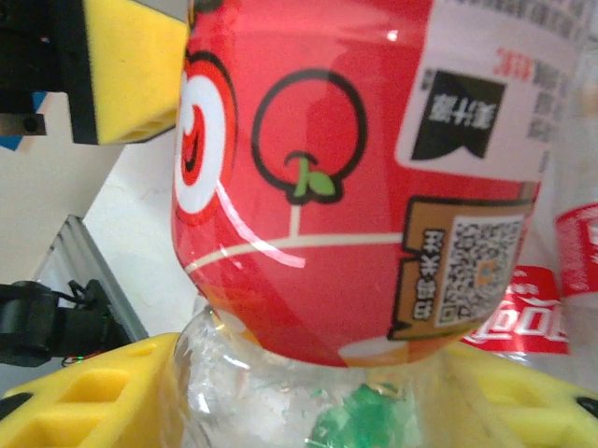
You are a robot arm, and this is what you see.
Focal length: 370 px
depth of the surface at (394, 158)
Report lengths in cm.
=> about 5.2 cm
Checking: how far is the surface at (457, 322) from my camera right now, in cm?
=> about 6.4 cm
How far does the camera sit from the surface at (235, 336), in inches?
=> about 2.8 in
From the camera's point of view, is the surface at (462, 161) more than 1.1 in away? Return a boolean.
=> true
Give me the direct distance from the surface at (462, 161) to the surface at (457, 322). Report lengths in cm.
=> about 2.9 cm
